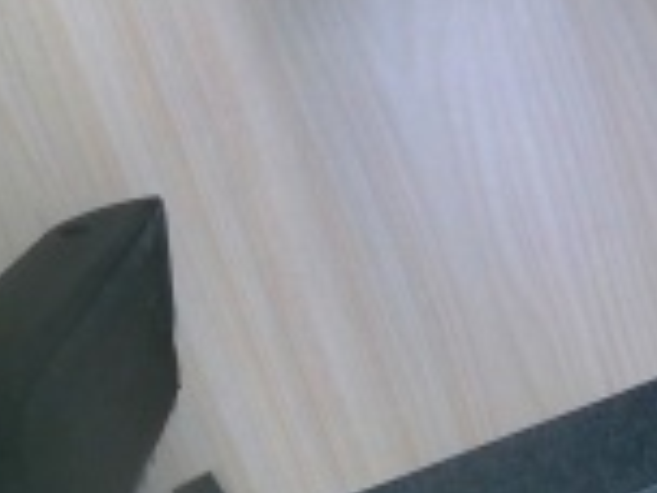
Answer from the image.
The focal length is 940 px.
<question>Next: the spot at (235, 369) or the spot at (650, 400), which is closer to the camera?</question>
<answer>The spot at (235, 369).</answer>
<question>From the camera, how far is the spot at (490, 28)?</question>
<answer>~41.2 centimeters.</answer>
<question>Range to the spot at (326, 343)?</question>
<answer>~45.0 centimeters.</answer>
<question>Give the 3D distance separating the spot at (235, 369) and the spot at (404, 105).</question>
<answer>~14.6 centimeters.</answer>
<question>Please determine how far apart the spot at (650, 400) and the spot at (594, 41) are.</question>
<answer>~92.2 centimeters.</answer>
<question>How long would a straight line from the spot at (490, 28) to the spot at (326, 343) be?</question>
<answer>~16.5 centimeters.</answer>
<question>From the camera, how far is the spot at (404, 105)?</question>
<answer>~41.9 centimeters.</answer>
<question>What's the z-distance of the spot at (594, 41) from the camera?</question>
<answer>~41.7 centimeters.</answer>
